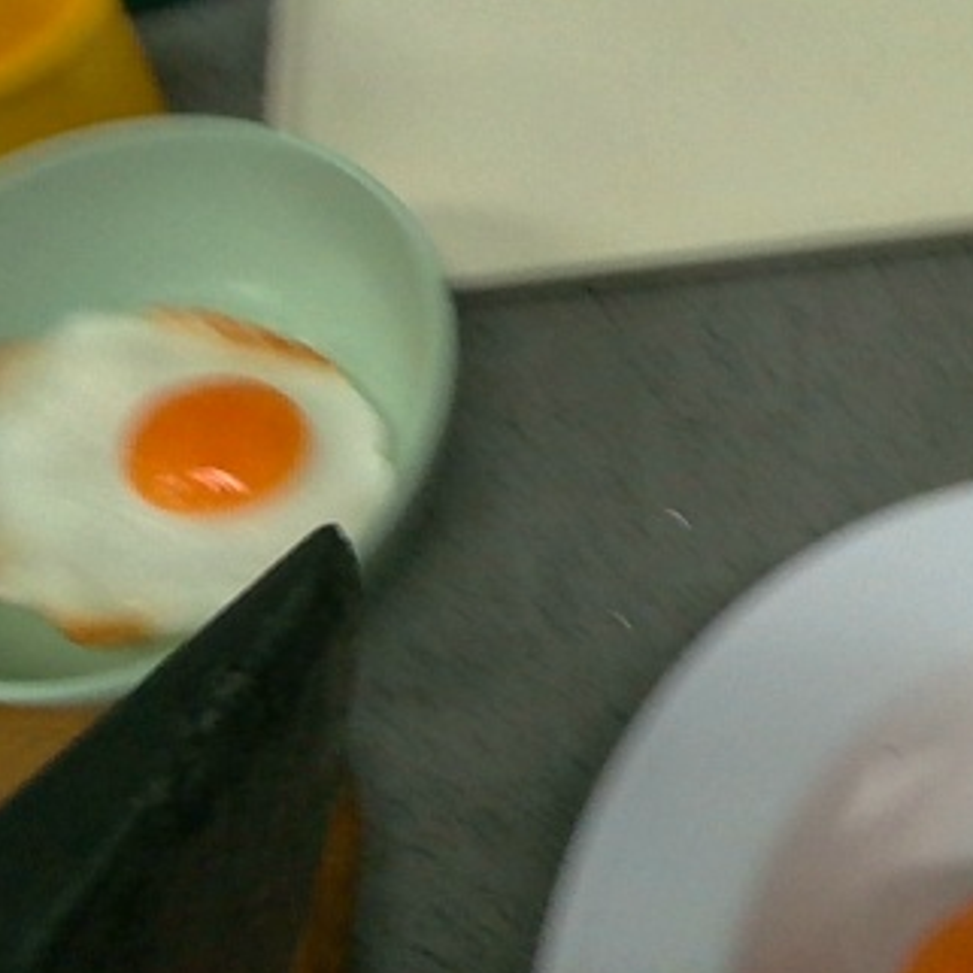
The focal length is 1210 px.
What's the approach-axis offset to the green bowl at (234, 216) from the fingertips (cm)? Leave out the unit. 18.9
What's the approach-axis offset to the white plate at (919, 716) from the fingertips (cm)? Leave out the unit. 8.9
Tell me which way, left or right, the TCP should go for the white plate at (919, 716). right
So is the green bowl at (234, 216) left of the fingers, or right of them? left
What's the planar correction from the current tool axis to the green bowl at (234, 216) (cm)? 10.4 left, then 4.9 down
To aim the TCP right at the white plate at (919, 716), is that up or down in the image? down
